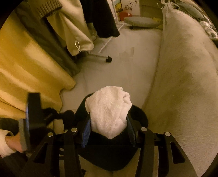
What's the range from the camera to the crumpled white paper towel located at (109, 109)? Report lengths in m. Roughly 0.102 metres from the viewpoint.
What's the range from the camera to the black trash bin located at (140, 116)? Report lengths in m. Roughly 0.211 metres from the viewpoint.
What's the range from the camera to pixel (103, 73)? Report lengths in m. Roughly 0.629 metres from the viewpoint.
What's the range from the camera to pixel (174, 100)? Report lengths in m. Roughly 0.126 metres from the viewpoint.
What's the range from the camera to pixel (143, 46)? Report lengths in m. Roughly 0.656 metres from the viewpoint.
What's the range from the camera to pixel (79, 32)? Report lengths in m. Roughly 0.281 metres from the viewpoint.
